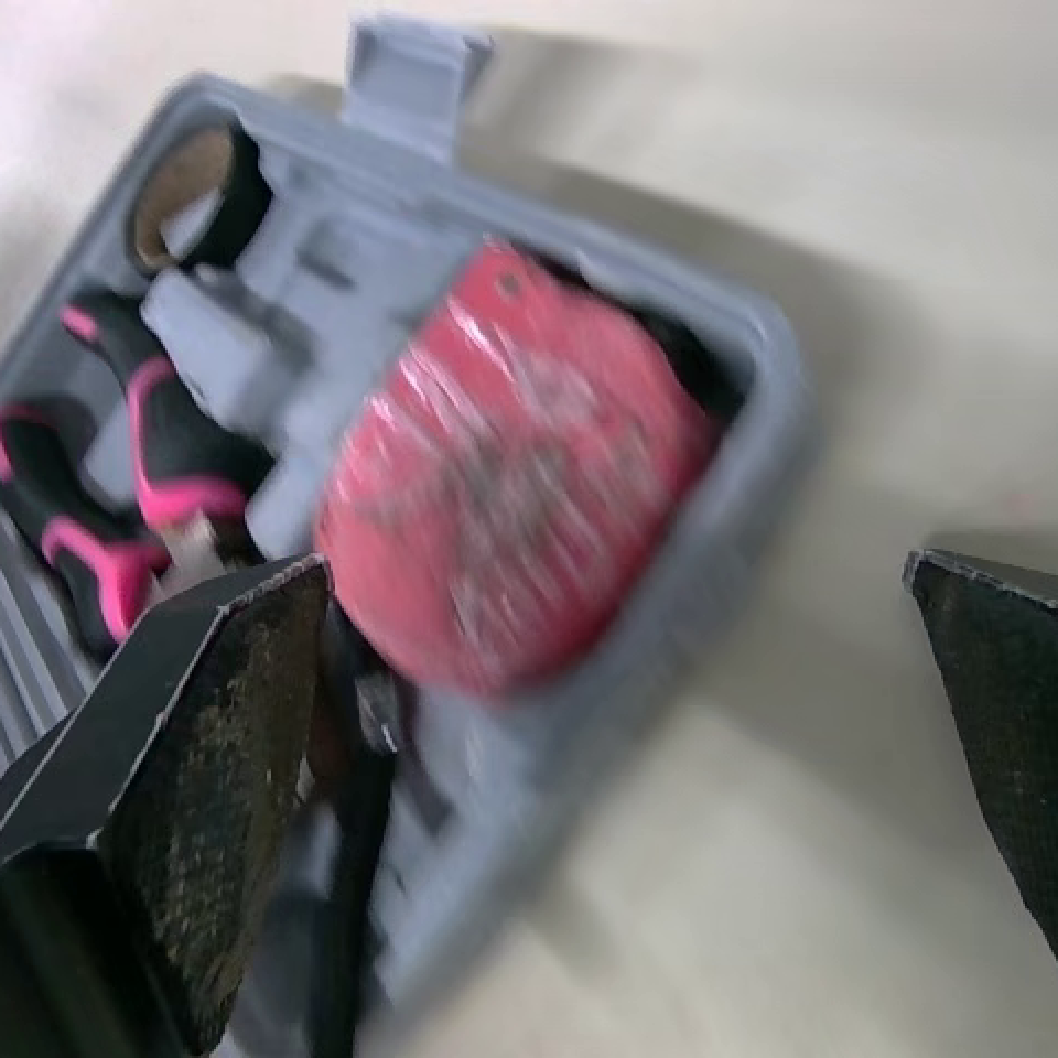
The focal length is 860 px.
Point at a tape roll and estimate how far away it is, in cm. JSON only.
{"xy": [199, 208], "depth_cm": 19.2}
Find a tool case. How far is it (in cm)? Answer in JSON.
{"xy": [283, 342], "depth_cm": 16.8}
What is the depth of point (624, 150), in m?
0.140
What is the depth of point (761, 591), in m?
0.109
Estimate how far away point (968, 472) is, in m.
0.101
